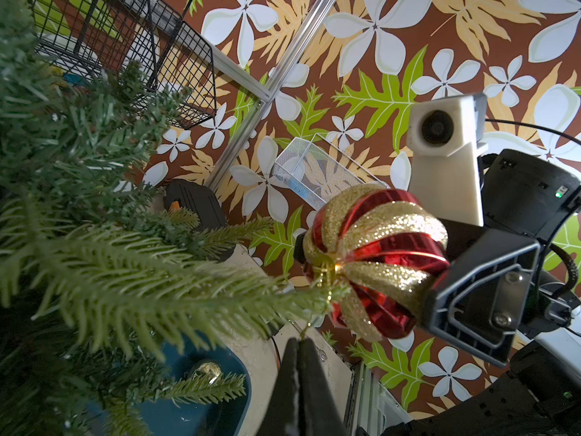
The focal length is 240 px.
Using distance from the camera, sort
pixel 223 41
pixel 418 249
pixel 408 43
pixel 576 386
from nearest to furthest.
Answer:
pixel 418 249 < pixel 576 386 < pixel 223 41 < pixel 408 43

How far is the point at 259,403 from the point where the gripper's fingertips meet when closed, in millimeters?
459

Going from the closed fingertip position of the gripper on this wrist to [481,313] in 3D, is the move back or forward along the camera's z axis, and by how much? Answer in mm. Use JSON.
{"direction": "forward", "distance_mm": 29}

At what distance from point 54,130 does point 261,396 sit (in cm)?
50.3

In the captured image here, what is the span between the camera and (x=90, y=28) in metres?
0.356

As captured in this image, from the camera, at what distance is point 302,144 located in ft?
2.254

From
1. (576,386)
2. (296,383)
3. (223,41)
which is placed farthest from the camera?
(223,41)

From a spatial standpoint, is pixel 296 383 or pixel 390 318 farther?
pixel 390 318

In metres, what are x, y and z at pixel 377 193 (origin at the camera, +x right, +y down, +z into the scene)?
(0.041, -0.011, 0.114)

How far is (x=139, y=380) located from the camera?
15.5cm

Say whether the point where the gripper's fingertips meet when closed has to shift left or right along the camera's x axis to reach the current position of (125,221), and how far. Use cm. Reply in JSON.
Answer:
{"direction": "left", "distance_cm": 8.5}

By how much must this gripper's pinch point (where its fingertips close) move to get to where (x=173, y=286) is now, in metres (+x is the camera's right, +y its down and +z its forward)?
(-0.043, -0.028, -0.010)

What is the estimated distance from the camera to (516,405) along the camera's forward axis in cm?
35.4

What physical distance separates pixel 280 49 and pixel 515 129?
622mm

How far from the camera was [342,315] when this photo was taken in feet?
0.366

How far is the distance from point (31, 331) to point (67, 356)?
0.071ft

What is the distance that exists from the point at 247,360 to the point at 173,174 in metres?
0.503

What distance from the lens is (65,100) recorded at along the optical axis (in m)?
0.126

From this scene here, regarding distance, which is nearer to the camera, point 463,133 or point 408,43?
point 463,133

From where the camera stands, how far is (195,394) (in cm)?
19.0

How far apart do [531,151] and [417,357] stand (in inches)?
22.41

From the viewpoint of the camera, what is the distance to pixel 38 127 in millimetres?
114

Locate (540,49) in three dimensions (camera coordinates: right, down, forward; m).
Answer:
(0.550, -0.348, 0.511)

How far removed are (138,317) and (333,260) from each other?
0.072 metres

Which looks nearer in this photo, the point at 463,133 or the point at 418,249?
the point at 418,249

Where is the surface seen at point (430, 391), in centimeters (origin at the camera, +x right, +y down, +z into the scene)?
(39.9, 46.2, 68.3)

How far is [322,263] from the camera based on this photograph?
0.108 meters
